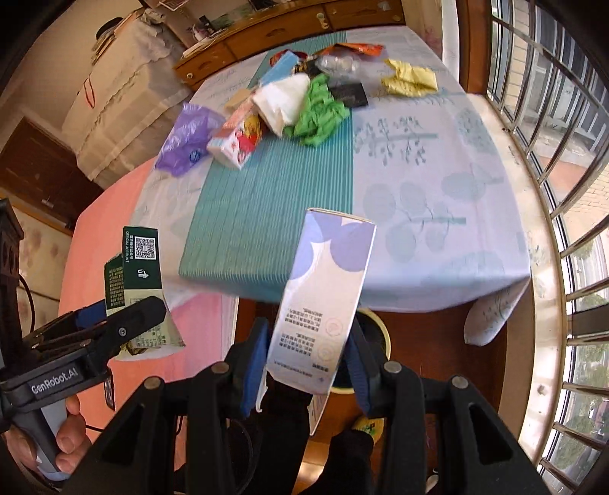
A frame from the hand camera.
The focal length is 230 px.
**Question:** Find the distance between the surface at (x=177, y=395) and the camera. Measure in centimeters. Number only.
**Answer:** 6.5

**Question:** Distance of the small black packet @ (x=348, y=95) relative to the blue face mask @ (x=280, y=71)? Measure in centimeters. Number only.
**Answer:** 14.8

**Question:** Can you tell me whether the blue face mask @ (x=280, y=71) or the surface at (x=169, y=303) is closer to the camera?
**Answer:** blue face mask @ (x=280, y=71)

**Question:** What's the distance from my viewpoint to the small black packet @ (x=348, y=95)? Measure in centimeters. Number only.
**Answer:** 26.8

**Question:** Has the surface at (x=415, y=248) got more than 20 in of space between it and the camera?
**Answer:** Nope.

